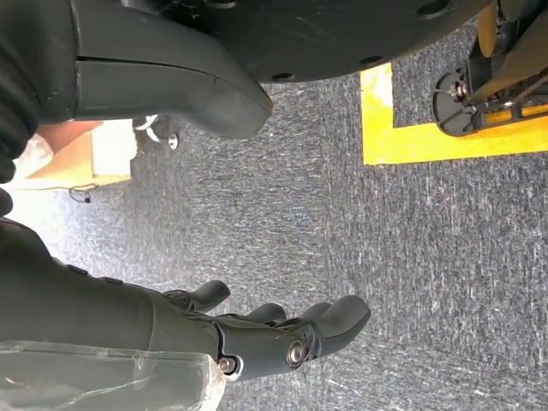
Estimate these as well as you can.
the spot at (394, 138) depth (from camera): 69.7 cm.
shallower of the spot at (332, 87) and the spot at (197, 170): The spot at (332, 87).
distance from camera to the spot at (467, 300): 61.7 cm.
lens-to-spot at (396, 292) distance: 71.0 cm.
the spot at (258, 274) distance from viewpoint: 100.0 cm.
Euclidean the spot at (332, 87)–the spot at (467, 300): 48.7 cm.
